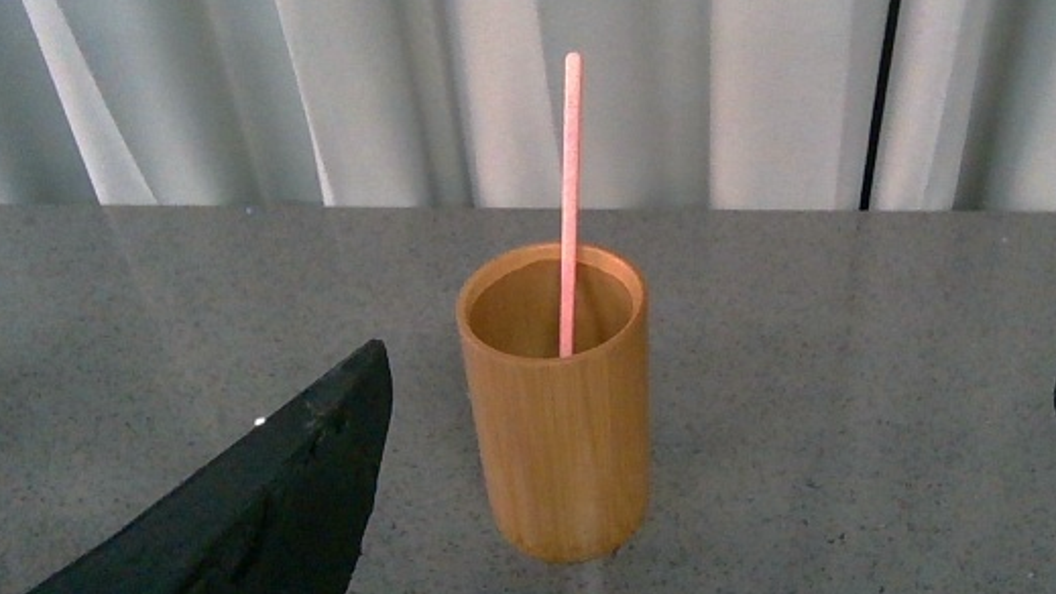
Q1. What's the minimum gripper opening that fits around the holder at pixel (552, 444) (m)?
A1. roughly 0.075 m

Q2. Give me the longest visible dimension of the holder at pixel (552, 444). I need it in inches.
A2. roughly 5.8 in

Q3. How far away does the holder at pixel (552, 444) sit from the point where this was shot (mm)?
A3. roughly 334 mm

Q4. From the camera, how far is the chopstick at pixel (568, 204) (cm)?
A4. roughly 37.0 cm

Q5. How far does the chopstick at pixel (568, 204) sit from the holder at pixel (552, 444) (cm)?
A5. roughly 10.5 cm

